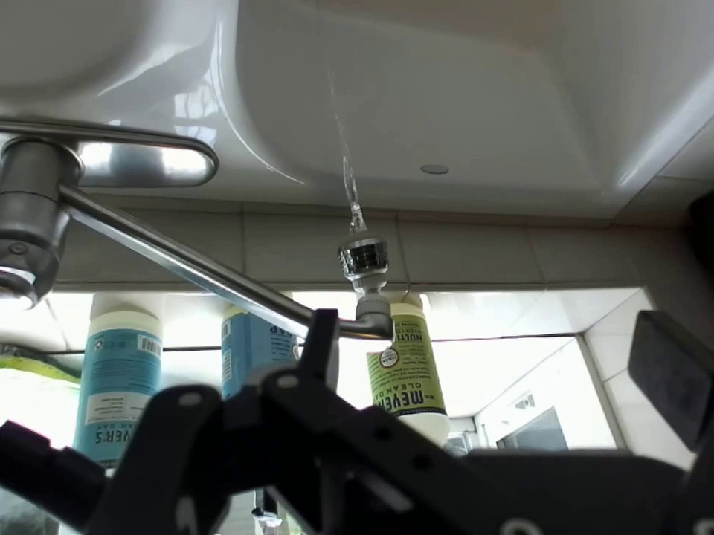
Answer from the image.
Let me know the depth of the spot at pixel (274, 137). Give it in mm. 456
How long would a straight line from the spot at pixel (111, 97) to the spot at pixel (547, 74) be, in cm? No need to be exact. 47
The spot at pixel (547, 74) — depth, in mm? 626
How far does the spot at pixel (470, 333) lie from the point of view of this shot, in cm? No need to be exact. 62
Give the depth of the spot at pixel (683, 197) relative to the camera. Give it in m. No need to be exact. 0.59
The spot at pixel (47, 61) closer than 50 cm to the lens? yes
